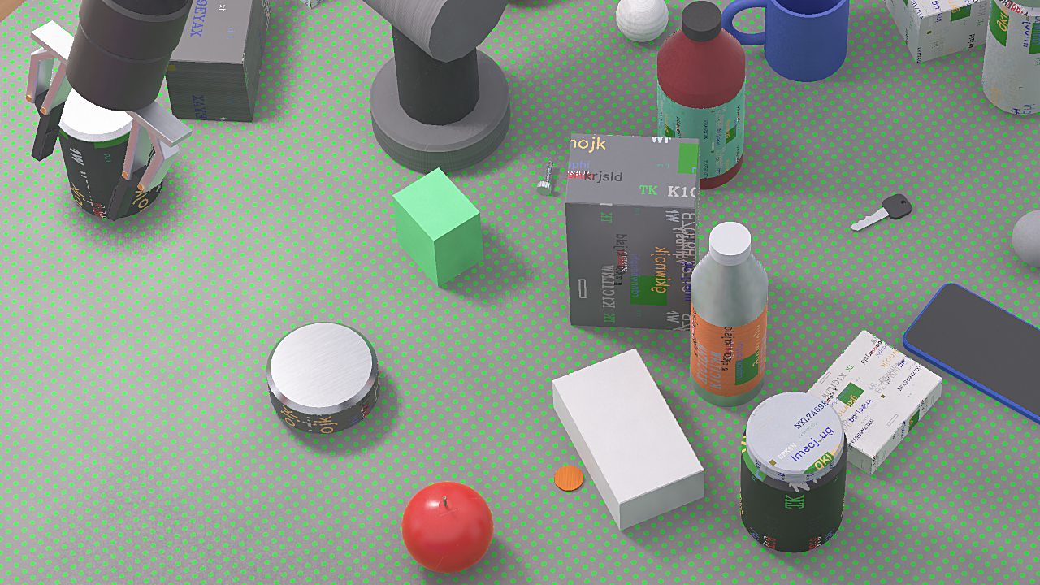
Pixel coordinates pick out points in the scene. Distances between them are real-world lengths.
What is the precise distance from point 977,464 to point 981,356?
0.304ft

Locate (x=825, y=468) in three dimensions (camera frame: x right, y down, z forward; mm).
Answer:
(218, 126, 2561)

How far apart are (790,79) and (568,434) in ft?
1.257

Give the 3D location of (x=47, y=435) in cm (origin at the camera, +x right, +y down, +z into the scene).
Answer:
(-36.0, 10.9, 273.0)

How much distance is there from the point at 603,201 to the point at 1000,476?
364 millimetres

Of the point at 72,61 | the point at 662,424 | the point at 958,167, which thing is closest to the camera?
the point at 72,61

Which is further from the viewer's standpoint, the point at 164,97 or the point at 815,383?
the point at 164,97

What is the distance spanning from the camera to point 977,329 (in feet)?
9.002

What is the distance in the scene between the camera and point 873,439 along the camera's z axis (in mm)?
2670

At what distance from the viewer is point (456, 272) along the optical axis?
2797 millimetres

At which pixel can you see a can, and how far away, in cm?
[323, 377], 270.9 cm

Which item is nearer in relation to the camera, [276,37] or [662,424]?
[662,424]

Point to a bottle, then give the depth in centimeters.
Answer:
(704, 92), 273.9 centimeters

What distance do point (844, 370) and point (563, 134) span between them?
12.91 inches

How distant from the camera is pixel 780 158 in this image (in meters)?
2.855

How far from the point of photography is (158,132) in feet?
8.150

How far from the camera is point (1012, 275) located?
278.1 centimetres

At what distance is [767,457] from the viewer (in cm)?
256.3

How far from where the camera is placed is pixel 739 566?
8.666 ft
